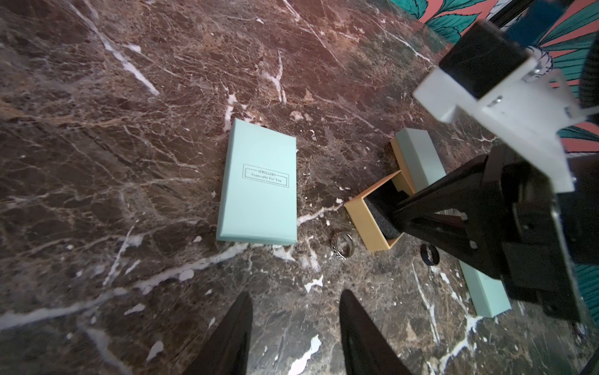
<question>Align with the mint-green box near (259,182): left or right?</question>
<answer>Going by the photo, left.</answer>
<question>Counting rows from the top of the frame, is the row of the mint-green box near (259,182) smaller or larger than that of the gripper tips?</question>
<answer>The row number is smaller for the mint-green box near (259,182).</answer>
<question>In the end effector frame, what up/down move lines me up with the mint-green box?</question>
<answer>Approximately 2.2 cm up.</answer>
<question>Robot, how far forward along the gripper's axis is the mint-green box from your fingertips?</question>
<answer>6.7 cm in the pointing direction.</answer>
